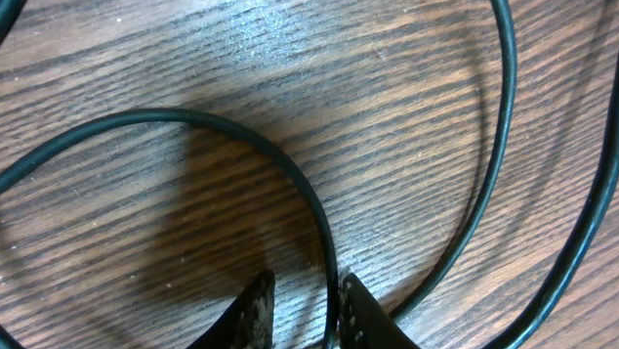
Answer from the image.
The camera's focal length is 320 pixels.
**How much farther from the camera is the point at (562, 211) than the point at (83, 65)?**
Roughly 36 millimetres.

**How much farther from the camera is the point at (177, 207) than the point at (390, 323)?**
Roughly 26 millimetres.

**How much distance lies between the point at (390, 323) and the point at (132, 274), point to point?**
Roughly 72 millimetres.

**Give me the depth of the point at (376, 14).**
Roughly 88 millimetres.

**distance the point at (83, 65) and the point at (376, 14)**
Roughly 77 millimetres.

